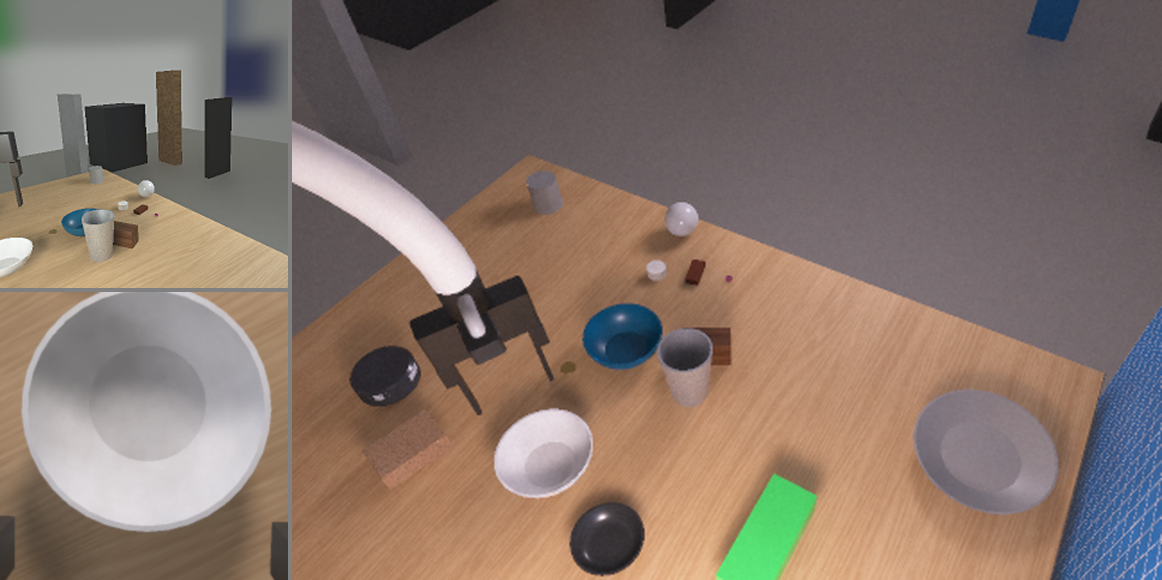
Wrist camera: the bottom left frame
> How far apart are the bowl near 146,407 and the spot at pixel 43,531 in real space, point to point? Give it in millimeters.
Roughly 94mm.
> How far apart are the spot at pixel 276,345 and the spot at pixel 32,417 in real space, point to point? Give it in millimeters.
Roughly 136mm.
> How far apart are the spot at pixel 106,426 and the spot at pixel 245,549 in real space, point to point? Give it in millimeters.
Roughly 106mm.
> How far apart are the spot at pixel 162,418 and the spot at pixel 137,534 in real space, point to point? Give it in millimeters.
Roughly 70mm.
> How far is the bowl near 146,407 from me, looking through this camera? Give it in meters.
Roughly 0.28m.
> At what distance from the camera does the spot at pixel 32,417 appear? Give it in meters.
Roughly 0.25m.
